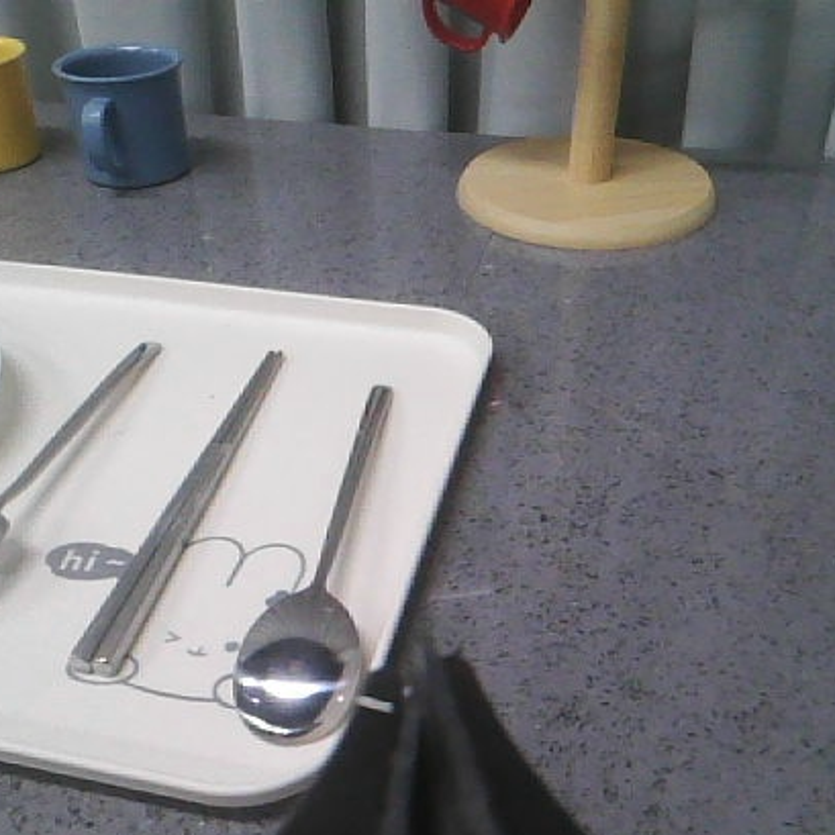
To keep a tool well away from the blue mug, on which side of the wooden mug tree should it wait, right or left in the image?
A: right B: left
A
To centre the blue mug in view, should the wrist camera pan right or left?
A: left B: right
A
